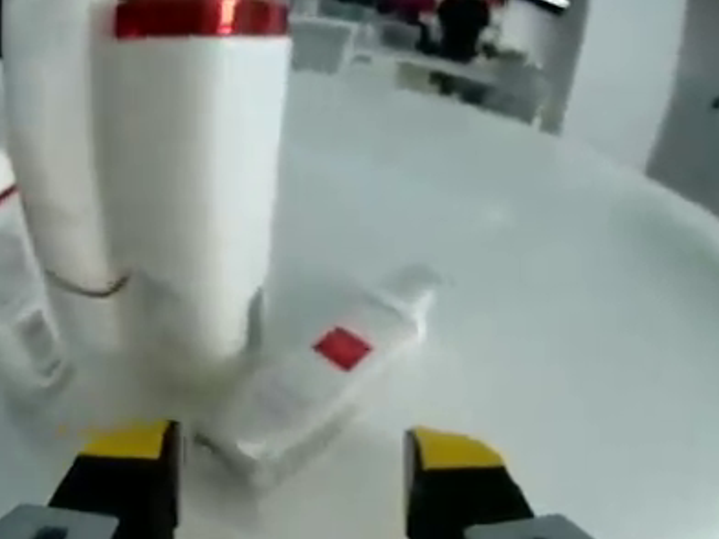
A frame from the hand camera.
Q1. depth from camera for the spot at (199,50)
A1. Maybe 7 cm.

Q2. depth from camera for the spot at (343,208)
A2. Maybe 27 cm.

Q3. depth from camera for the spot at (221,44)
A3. Maybe 7 cm.

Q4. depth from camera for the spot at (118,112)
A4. Maybe 8 cm.

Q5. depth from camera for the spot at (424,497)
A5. Maybe 7 cm.

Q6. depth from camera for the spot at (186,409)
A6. Maybe 12 cm.

